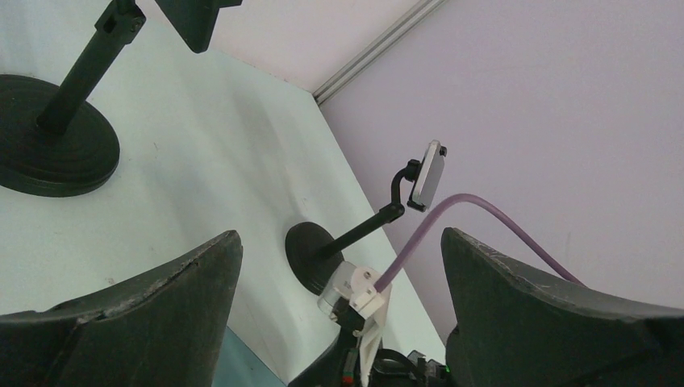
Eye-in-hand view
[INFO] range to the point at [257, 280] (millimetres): 396
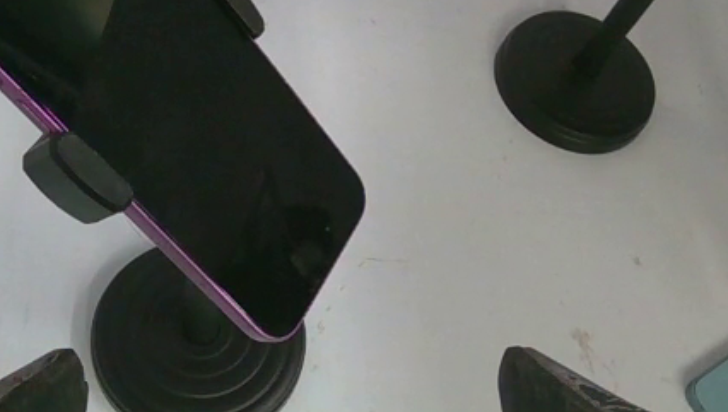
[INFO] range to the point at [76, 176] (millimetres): 180
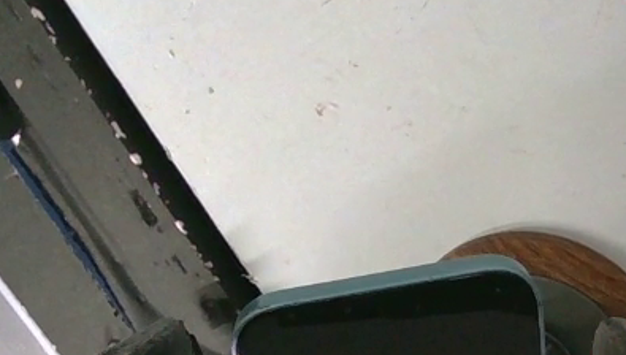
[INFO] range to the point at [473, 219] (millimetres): 236
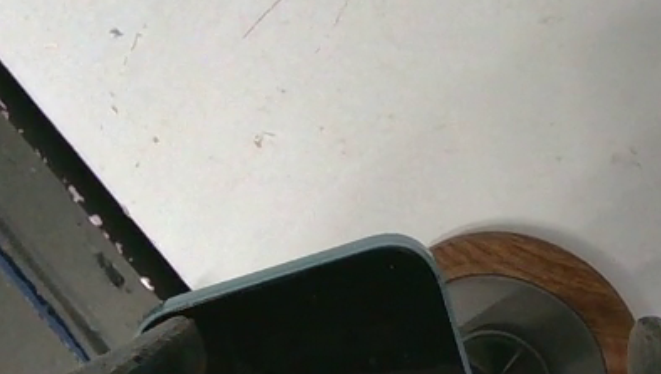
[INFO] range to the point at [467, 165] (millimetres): 232
